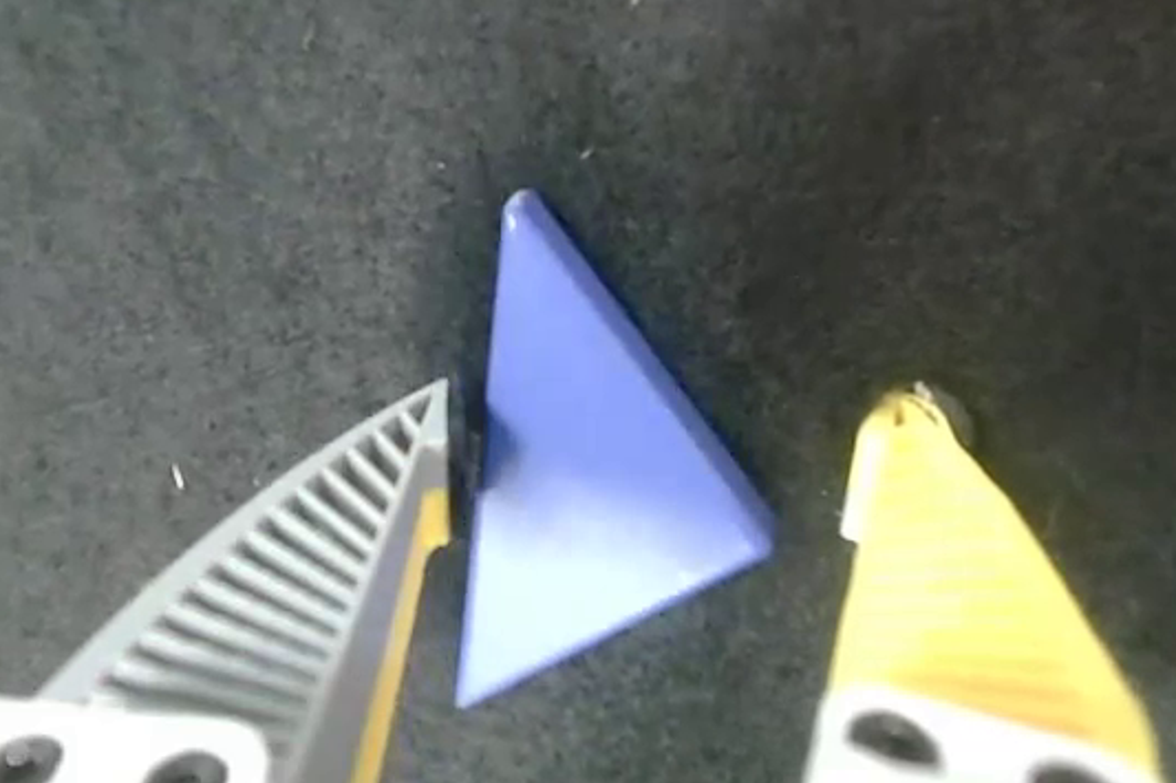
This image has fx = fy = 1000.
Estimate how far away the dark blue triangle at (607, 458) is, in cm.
11.5
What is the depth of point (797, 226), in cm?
10.9
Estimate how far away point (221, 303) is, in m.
0.123
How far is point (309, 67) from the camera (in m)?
0.112
